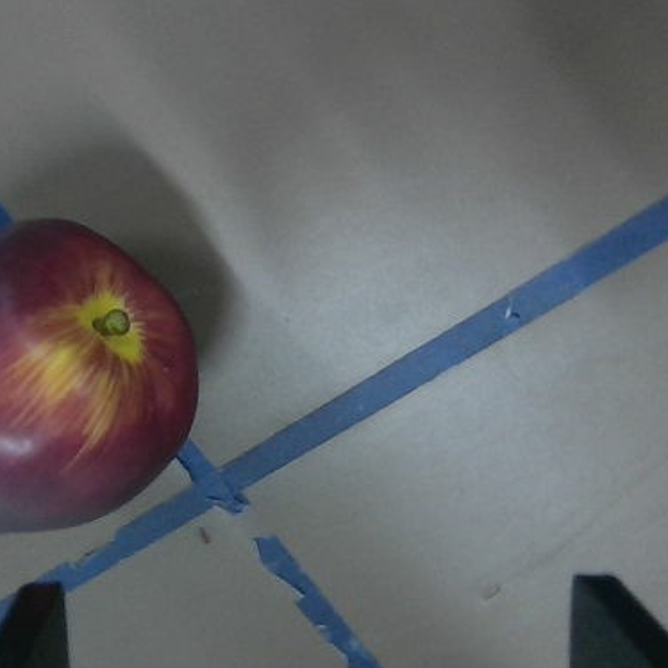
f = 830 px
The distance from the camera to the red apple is 17.7 cm.
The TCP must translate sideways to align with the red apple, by 5.9 cm to the left.
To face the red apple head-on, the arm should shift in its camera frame up.
